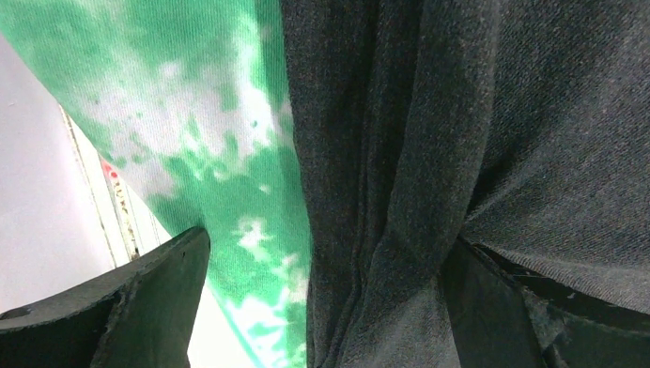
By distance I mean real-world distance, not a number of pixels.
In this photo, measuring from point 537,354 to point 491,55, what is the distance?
6.6 cm

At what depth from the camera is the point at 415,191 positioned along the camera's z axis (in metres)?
0.117

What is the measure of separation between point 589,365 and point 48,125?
0.803 ft

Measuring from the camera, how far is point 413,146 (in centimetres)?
11.2

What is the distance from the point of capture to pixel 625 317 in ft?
0.232

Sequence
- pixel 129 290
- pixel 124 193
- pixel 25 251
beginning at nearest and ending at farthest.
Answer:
pixel 129 290
pixel 25 251
pixel 124 193

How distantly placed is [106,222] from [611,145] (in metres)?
0.266

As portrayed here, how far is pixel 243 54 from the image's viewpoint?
110 millimetres

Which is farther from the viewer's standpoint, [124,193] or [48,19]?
[124,193]

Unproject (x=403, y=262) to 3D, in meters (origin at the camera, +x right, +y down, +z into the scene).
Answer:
(0.025, 0.025, 0.128)

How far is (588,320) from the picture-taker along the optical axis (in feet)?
0.221

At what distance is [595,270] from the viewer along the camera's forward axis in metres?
0.134

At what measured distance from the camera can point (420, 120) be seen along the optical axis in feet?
0.354

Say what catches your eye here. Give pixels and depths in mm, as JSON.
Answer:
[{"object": "pale strip", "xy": [116, 200], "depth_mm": 250}]

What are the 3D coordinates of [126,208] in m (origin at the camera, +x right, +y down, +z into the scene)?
(-0.125, 0.016, 0.253)

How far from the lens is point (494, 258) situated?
0.112 m

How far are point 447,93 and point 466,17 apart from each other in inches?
0.71

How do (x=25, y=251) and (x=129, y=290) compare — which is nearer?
(x=129, y=290)
